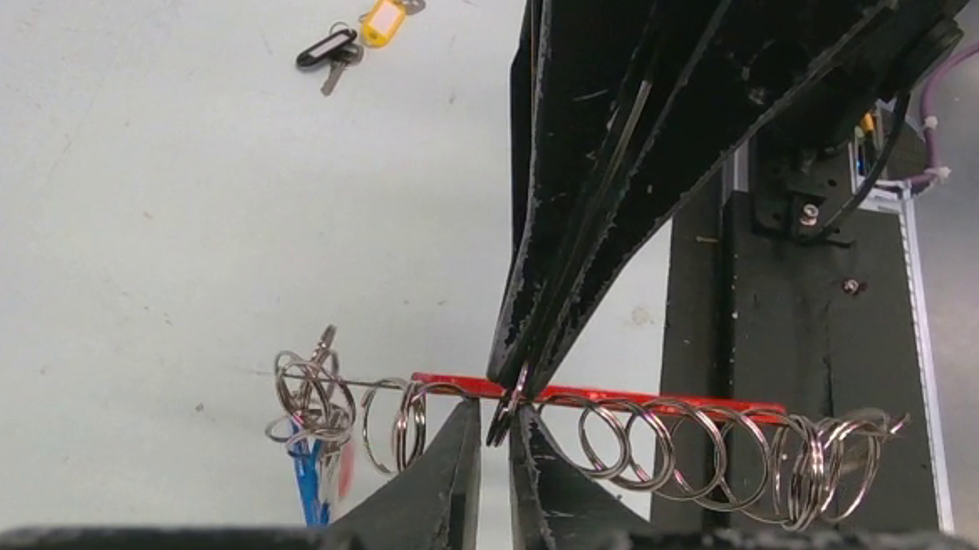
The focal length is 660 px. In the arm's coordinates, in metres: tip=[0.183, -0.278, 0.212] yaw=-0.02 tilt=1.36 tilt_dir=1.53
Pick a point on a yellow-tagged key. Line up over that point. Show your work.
Yellow-tagged key: at (388, 12)
Where the gripper would land: (492, 418)
Gap right in the picture ~ -0.065 m
Gap up in the picture ~ 0.391 m
Picture right, in the arm's axes = (cos(yaw), sin(yaw)) = (cos(-0.02), sin(-0.02)) = (1.000, -0.020)
Picture up, in the arm's axes = (-sin(yaw), cos(yaw)) = (0.020, 1.000)
Move = gap right * picture right + gap up * picture up = -0.065 * (1.000, -0.020) + 0.391 * (0.020, 1.000) = (-0.057, 0.392) m
Goal = tip + move = (0.183, -0.278) + (-0.057, 0.392) = (0.126, 0.114) m
Distance to move = sqrt((-0.057)**2 + 0.392**2) = 0.396 m
Lined up before moving (within 0.02 m)? 0.396 >= 0.02, so no
